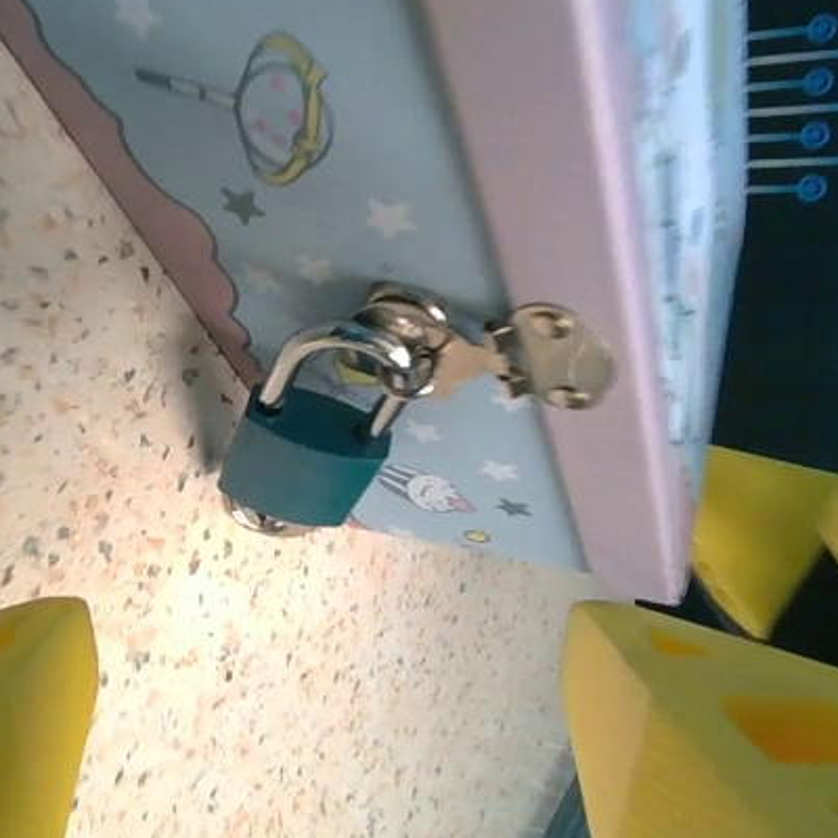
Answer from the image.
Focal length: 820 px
[INFO] the padlock at 304,449 distance along gripper axis: 39 mm.
[INFO] the pale blue tin at 275,30 sideways distance from gripper: 6 mm left.
[INFO] the metal hasp at 526,350 vert. offset from the gripper's centerline, wrist cam: 22 mm up.
[INFO] the pale blue tin at 275,30 axial distance ahead of gripper: 25 mm.
